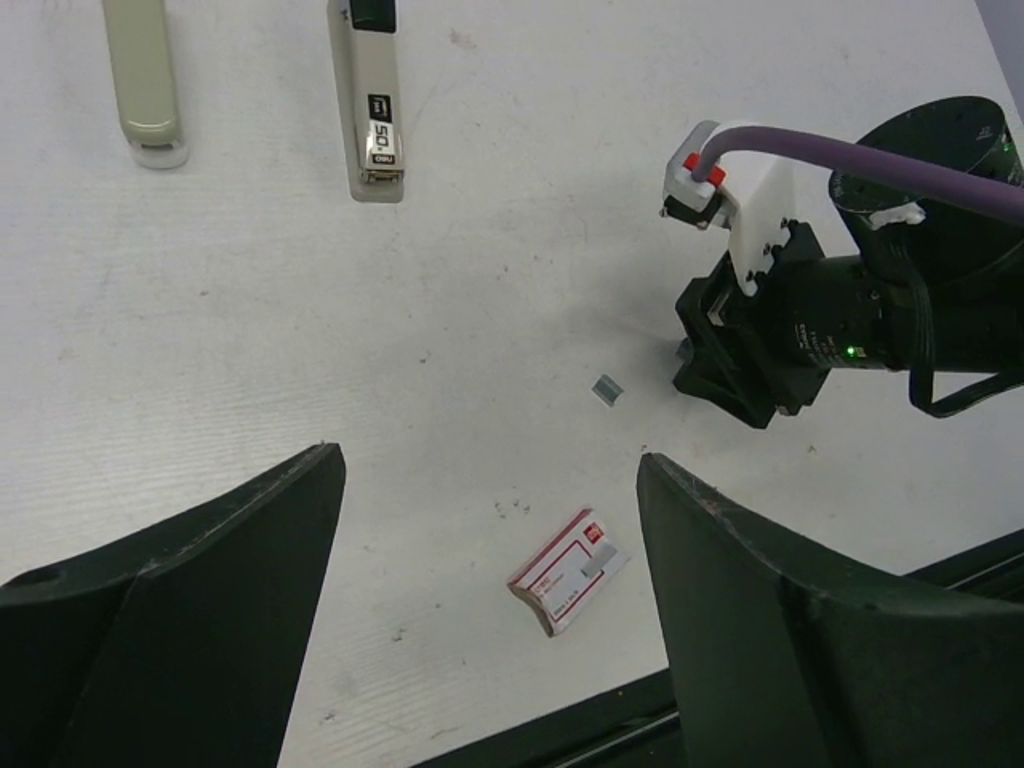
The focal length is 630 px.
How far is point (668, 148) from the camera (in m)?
0.48
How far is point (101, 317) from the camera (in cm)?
32.1
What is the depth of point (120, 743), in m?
0.07
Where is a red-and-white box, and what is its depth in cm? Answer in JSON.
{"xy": [564, 576], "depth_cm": 36.4}
